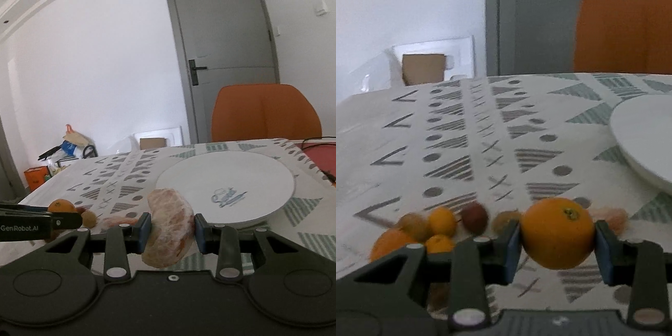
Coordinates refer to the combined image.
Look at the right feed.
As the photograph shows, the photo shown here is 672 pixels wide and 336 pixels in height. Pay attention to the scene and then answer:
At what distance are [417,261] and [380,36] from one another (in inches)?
68.31

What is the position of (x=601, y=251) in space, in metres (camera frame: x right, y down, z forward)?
(0.039, 0.035, 0.119)

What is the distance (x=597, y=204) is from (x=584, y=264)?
0.065 meters

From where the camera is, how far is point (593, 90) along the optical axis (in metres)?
0.442

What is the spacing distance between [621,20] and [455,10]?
1072mm

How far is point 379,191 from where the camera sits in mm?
282

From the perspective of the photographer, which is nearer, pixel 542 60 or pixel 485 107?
pixel 485 107

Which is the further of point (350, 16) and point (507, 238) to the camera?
point (350, 16)

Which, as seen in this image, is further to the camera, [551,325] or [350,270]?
[350,270]

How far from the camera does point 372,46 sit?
1.526 m

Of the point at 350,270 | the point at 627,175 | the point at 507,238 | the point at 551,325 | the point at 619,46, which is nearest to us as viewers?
the point at 551,325

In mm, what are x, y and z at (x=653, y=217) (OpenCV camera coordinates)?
(125, 44, 236)

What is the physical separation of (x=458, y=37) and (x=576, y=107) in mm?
1370

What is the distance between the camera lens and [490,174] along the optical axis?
0.983 feet

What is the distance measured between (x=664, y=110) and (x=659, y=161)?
0.089 meters

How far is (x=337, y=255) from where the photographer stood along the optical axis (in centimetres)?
22.1

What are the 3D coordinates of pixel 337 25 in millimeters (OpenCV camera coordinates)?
(-986, -771, 1423)

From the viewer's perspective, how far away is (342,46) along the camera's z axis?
149.8 centimetres

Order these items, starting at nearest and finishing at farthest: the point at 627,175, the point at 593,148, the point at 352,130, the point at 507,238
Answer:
the point at 507,238 → the point at 627,175 → the point at 593,148 → the point at 352,130

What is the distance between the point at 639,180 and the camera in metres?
0.274

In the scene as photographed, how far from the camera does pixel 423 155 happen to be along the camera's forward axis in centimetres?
32.3

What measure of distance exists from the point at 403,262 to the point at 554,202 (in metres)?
0.077

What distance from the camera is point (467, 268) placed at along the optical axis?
8.7 cm
